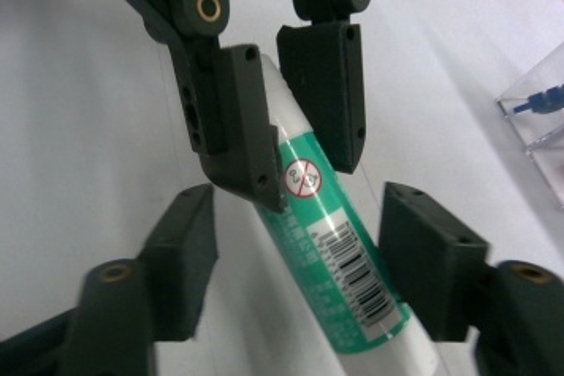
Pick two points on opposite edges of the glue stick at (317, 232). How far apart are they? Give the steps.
True size ≈ 2.2 cm
Edges: (281, 253), (353, 213)
Size in the image = √((353 - 281)² + (253 - 213)²) = 82 px
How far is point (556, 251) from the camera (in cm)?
18.6
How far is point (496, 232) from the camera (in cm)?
18.2
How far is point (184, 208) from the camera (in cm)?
8.4
